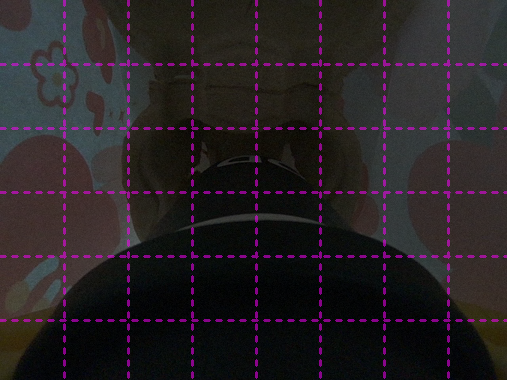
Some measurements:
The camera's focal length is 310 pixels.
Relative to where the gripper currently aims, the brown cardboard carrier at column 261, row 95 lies 0.1in right and 2.0in up.
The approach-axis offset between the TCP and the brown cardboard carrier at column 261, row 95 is 2.8in.
